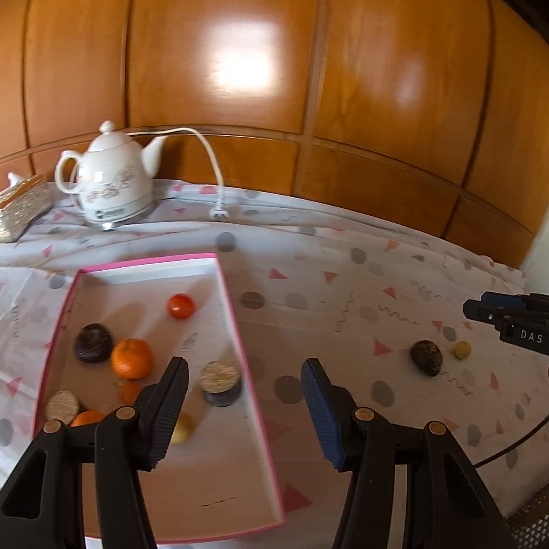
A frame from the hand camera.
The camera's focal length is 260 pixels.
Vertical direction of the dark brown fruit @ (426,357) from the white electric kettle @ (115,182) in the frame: down
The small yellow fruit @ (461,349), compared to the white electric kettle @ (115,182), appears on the right side in the image.
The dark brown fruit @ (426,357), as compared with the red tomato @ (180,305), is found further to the right in the image.
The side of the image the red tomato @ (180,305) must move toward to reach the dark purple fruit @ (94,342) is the left.
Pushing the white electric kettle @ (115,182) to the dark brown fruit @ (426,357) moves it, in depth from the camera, closer
